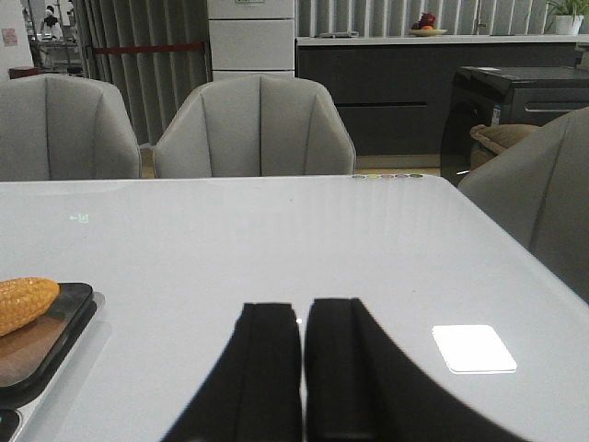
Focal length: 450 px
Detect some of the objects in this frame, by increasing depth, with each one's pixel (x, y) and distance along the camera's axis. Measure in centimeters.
1. black tray: [30, 355], 34.8 cm
2. white square: [465, 349], 41.0 cm
3. gray upholstered chair: [537, 190], 75.9 cm
4. gray upholstered chair: [52, 126], 113.4 cm
5. gray upholstered chair: [259, 124], 116.0 cm
6. brown cushion: [496, 139], 152.6 cm

